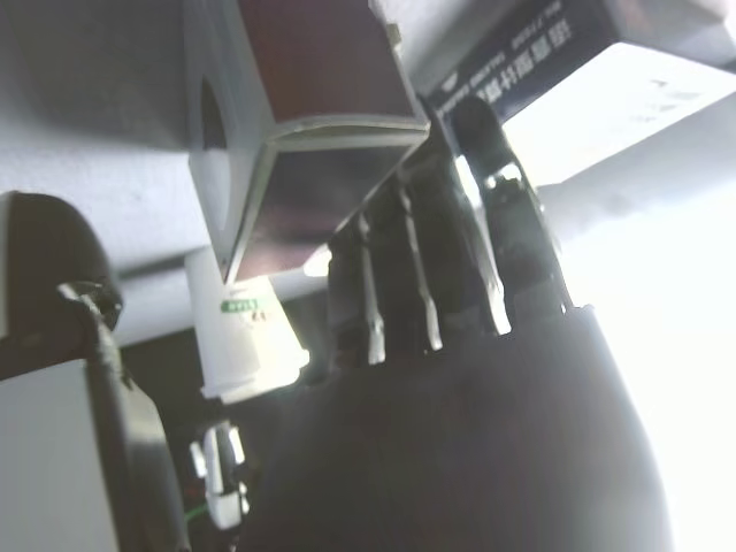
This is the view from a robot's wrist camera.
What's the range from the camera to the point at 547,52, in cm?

13.3 centimetres

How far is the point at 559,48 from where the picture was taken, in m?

0.130 metres

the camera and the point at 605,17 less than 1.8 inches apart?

no

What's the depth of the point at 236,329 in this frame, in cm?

27.8 centimetres

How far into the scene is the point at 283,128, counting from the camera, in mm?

66 millimetres

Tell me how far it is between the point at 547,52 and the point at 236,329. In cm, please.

25.0 centimetres

